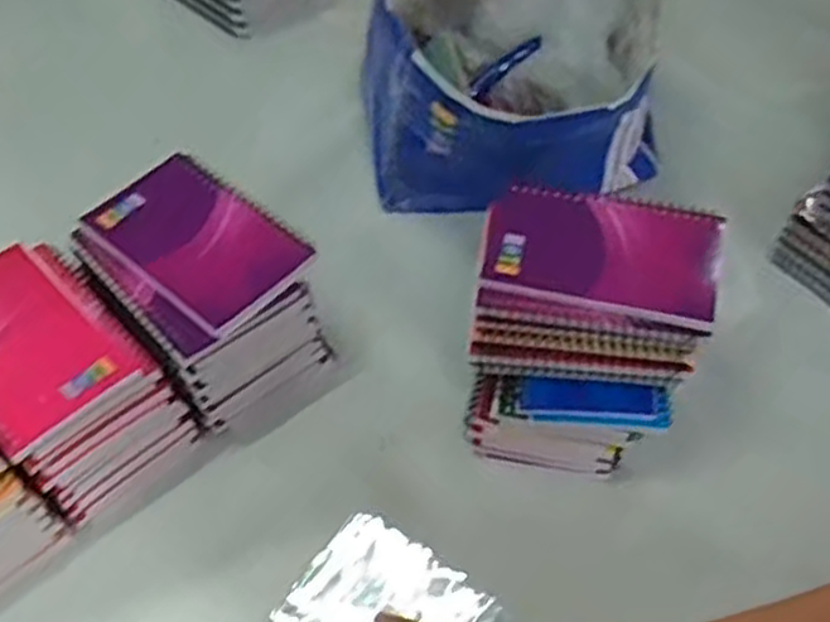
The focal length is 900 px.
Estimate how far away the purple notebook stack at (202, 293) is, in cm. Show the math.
Endpoints: (137, 179), (289, 383)
Physical span ~ 15.7 cm
Span in the image = sqrt((289 - 137)**2 + (383 - 179)**2) = 254 px
Depth = focal length * physical span / span in the image = 900 * 15.7 / 254 = 55.6 cm
